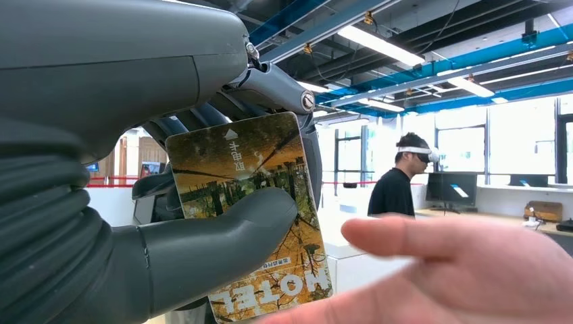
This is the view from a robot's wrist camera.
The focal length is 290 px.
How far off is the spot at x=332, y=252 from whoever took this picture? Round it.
About 32 centimeters from the camera.
